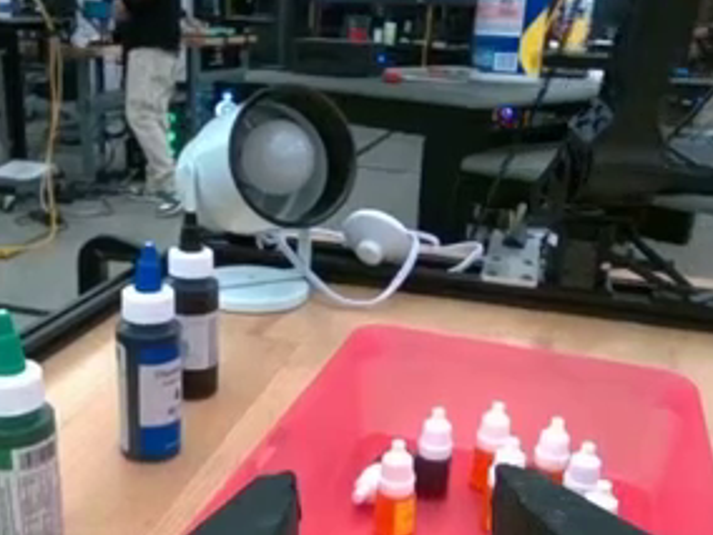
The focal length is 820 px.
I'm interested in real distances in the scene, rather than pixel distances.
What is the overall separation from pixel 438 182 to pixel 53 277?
2169mm

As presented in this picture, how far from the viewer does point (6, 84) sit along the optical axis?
3.704 metres

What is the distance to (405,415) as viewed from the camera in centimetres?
47.5

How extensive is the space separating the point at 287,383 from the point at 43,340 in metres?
0.178

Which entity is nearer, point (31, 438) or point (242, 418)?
point (31, 438)

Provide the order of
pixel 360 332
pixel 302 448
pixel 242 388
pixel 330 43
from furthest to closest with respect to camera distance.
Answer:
pixel 330 43
pixel 242 388
pixel 360 332
pixel 302 448

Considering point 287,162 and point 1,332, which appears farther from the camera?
point 287,162

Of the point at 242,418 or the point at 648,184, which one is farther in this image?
the point at 648,184

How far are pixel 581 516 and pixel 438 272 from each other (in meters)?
0.672

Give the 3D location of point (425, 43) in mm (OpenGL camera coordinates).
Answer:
(104, 342, -1307)

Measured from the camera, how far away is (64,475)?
0.414m

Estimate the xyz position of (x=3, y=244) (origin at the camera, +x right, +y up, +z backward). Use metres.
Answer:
(-1.422, 0.089, -3.218)

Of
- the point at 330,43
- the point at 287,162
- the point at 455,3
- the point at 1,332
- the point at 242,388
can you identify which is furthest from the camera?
the point at 455,3

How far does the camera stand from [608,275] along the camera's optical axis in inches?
30.02

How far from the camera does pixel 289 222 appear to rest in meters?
0.643

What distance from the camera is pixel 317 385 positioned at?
1.279 ft

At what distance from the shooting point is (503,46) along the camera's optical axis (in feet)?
4.106

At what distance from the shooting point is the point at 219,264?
0.762 meters

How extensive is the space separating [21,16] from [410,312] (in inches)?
133.22

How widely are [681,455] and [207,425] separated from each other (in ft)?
0.858

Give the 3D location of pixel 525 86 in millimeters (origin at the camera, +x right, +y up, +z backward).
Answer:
(239, 254, -1204)

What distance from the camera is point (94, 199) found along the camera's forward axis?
3828 mm
